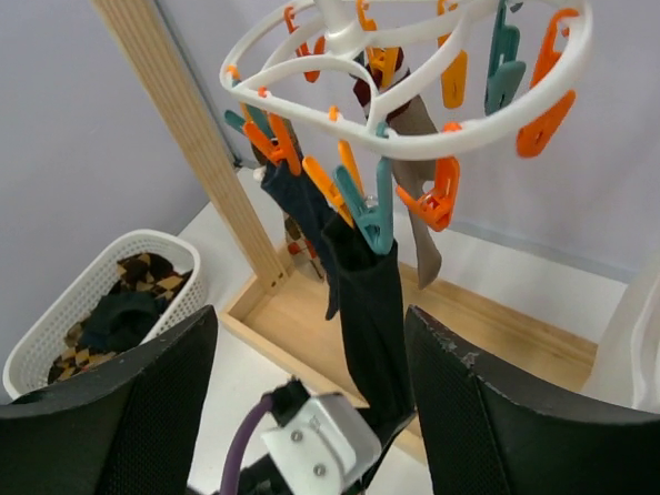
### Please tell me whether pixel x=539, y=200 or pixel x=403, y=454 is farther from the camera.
Probably pixel x=539, y=200.

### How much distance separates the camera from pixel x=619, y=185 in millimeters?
Around 581 mm.

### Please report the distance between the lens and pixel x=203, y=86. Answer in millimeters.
I'd estimate 938 mm.

